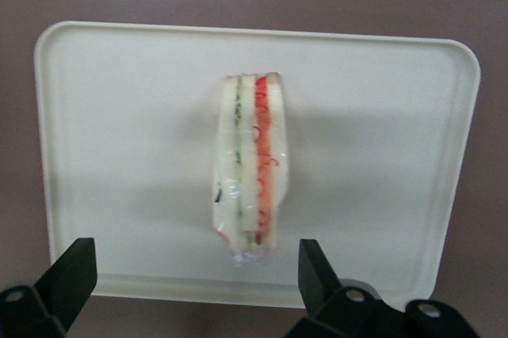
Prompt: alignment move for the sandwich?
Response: right 31mm, then up 14mm

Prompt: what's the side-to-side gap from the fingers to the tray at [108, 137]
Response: left 95mm

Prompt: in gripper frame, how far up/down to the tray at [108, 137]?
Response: up 22mm

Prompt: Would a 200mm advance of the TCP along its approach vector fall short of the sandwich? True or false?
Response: false

